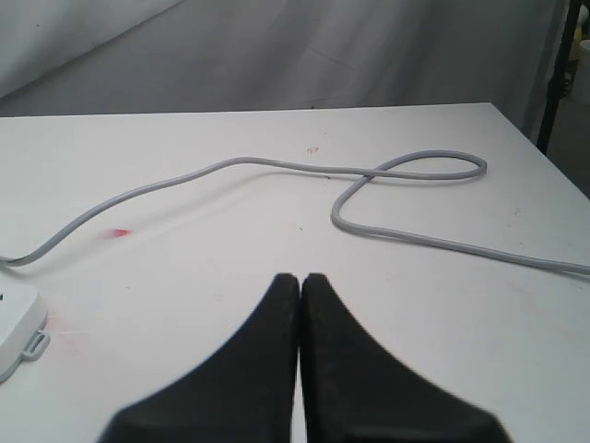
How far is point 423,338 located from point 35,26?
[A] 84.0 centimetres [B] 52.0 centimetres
A
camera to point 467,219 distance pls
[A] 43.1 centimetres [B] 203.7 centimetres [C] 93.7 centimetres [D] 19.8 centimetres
A
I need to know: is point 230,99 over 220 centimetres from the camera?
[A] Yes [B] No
B
